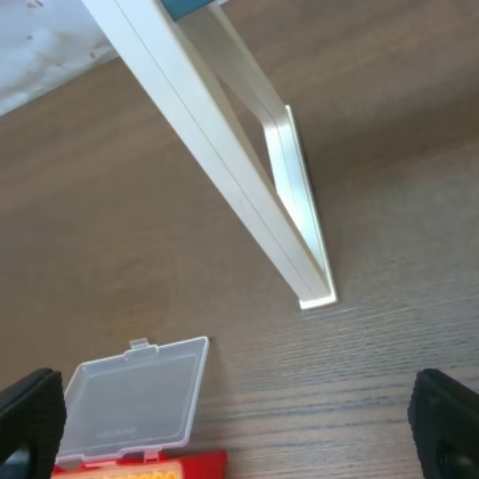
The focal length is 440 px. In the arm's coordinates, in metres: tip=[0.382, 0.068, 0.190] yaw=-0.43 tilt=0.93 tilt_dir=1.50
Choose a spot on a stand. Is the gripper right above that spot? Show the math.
Stand: at (252, 173)
Spot straight below the gripper: (373, 395)
Offset right in the picture ≈ -0.026 m
Offset up in the picture ≈ 0.092 m
Picture right, in the arm's axes = (cos(yaw), sin(yaw)) = (cos(-0.43), sin(-0.43)) = (0.909, -0.417)
Picture up, in the arm's axes = (-sin(yaw), cos(yaw)) = (0.417, 0.909)
Move = offset right * picture right + offset up * picture up = -0.026 * (0.909, -0.417) + 0.092 * (0.417, 0.909) = (0.015, 0.094) m
New position = tip + move = (0.382, 0.068) + (0.015, 0.094) = (0.397, 0.162) m
Length of the move = sqrt(0.015^2 + 0.094^2) = 0.095 m
Lined up (within 0.02 m)? 0.095 >= 0.02, so no
